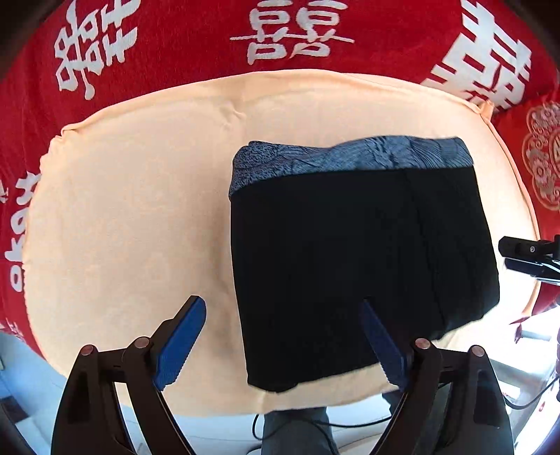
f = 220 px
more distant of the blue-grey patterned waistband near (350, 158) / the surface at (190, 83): the surface at (190, 83)
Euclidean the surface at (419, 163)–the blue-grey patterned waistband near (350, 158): 7.4 cm
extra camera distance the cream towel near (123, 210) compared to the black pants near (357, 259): 7.0 cm
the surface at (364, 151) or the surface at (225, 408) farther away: the surface at (225, 408)
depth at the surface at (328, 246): 15.4 cm
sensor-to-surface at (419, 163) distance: 16.4 cm
